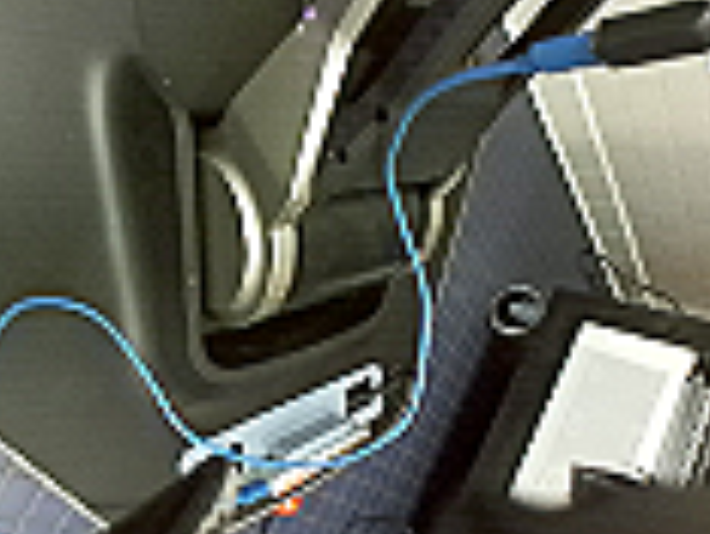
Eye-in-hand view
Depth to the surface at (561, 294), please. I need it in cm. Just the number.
130.8
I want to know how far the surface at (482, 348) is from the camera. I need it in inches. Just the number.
56.7
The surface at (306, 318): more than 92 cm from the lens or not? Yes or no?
No
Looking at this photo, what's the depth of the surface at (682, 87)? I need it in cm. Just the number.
121.6
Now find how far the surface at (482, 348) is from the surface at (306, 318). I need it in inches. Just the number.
41.3
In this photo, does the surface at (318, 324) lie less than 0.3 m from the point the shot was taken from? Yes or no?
No
